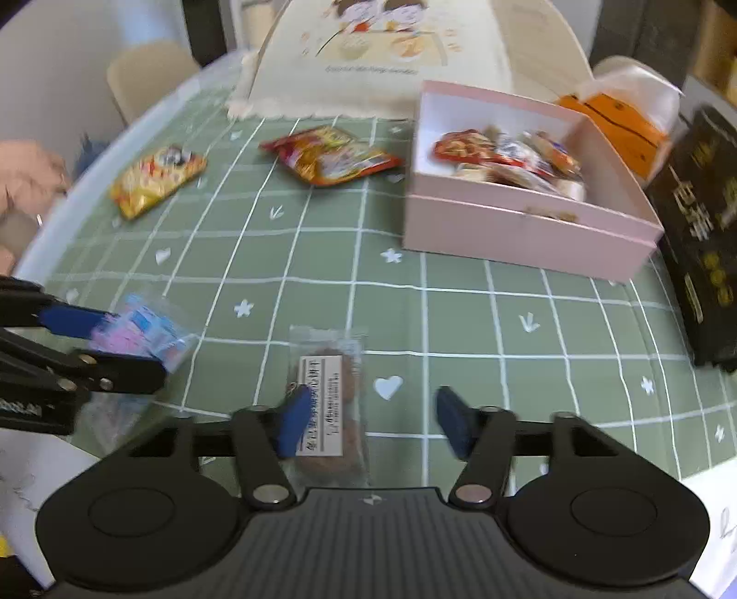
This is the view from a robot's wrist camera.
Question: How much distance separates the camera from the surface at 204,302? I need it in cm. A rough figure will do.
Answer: 22 centimetres.

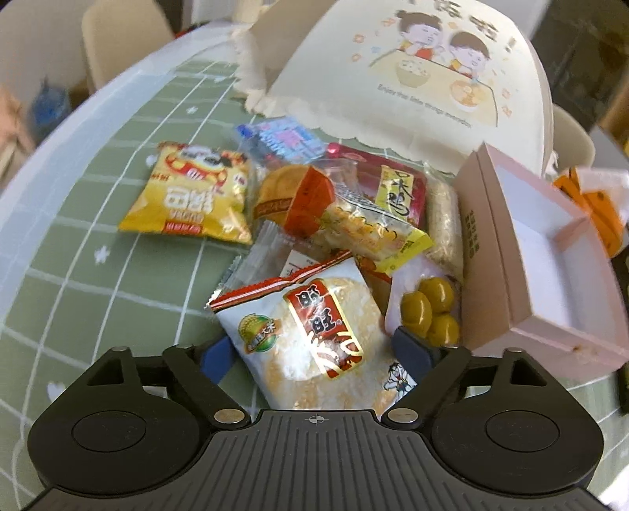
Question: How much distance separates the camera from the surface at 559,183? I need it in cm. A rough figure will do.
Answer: 32 centimetres.

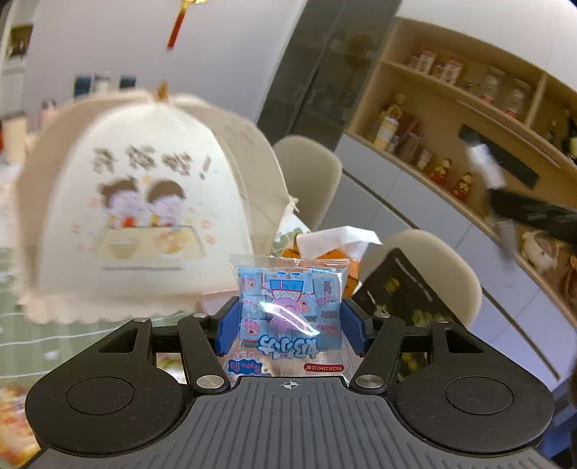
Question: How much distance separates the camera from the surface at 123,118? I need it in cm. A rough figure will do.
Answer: 33 centimetres.

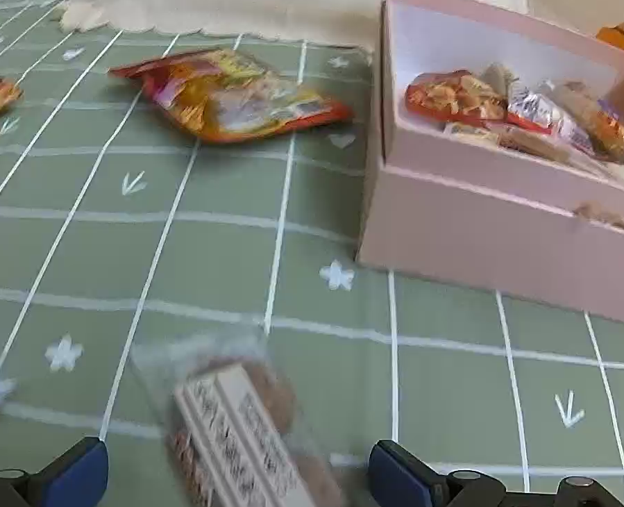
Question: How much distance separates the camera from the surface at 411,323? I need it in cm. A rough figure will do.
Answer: 20 centimetres.

